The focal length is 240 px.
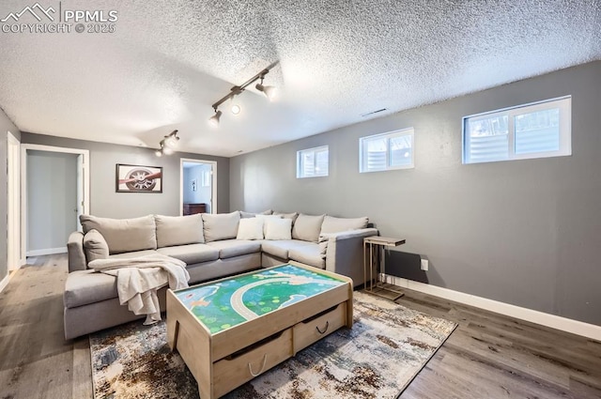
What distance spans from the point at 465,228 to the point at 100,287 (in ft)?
11.8

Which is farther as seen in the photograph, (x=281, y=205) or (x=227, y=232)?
(x=281, y=205)

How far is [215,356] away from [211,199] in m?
5.65

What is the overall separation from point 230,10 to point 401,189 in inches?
105

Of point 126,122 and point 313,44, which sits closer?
point 313,44

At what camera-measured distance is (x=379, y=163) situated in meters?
3.53

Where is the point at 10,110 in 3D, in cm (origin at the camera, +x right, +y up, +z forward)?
(-366, 113, 307)

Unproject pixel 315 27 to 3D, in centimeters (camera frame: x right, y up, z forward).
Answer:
(10, 114, 161)

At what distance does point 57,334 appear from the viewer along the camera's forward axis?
2020mm

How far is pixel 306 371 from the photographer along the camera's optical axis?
159 cm

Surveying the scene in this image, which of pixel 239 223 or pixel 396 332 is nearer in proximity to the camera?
pixel 396 332

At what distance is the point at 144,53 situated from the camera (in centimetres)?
191

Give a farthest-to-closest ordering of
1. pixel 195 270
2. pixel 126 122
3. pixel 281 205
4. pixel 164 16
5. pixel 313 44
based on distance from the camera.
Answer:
pixel 281 205, pixel 126 122, pixel 195 270, pixel 313 44, pixel 164 16

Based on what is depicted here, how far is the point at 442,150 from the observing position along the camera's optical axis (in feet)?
9.38

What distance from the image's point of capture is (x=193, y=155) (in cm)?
606

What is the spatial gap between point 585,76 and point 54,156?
8.07m

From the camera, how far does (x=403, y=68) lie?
7.00ft

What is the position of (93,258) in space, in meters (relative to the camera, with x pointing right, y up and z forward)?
(-2.14, -0.61, 2.51)

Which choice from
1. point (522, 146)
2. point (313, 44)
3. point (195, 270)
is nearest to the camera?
point (313, 44)

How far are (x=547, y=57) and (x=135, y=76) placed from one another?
354 cm

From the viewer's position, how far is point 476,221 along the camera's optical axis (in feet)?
8.57

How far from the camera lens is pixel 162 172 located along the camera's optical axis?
5.61m

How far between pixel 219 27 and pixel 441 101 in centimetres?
253
